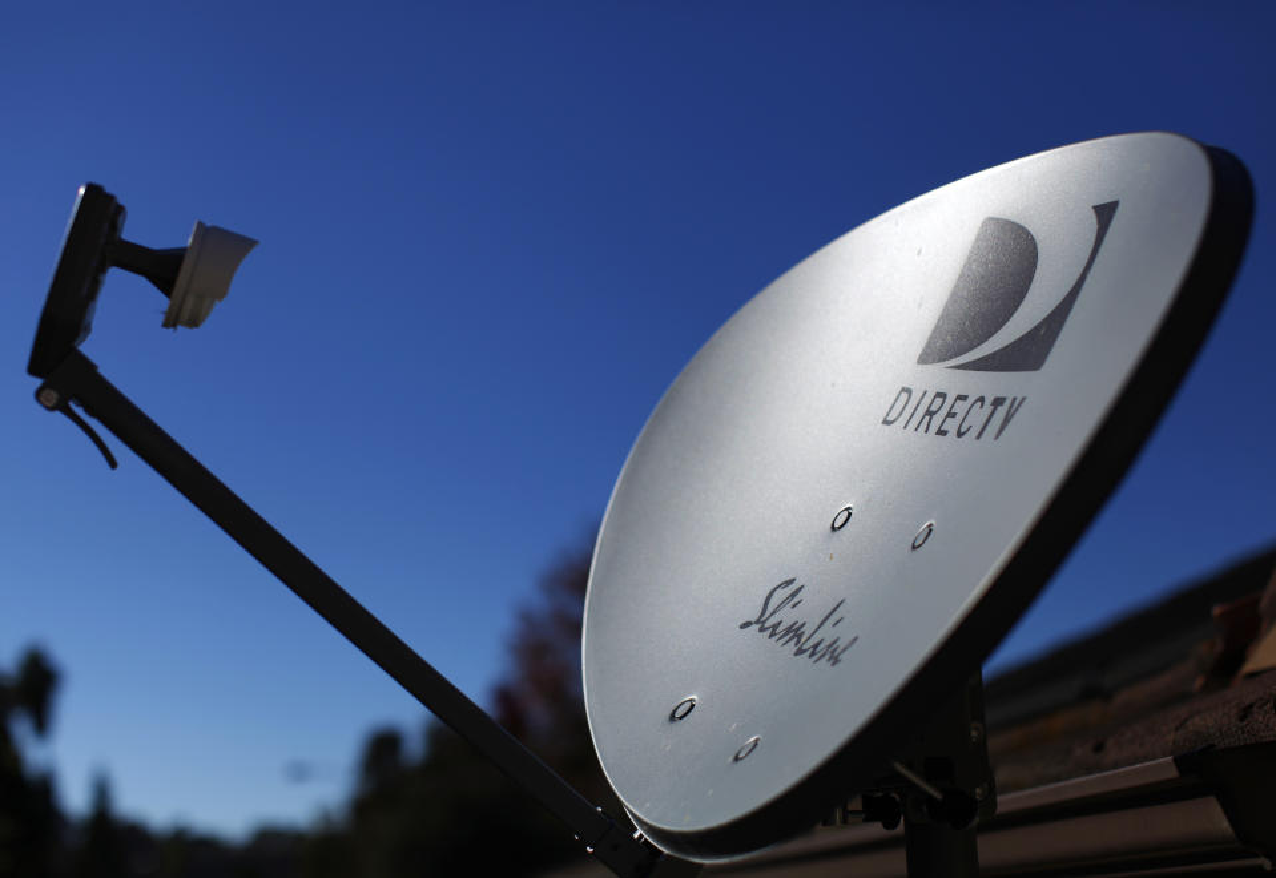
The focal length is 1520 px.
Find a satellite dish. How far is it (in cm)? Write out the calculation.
Location: (886, 479)
Edge pixels: (615, 788), (1184, 139)
Size in pixels = sqrt((1184 - 615)^2 + (788 - 139)^2) = 863 px
Actual size ≈ 74.3 cm
Distance = focal length * actual size / size in pixels = 1520 * 74.3 / 863 = 130.9 cm
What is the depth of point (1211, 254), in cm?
104.2
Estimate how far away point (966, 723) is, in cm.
131.3
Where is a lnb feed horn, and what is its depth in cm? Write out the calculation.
Location: (109, 250)
Edge pixels: (45, 298), (253, 240)
Size in pixels = sqrt((253 - 45)^2 + (298 - 240)^2) = 216 px
Actual size ≈ 19.6 cm
Distance = focal length * actual size / size in pixels = 1520 * 19.6 / 216 = 137.9 cm
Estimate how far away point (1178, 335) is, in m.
1.028
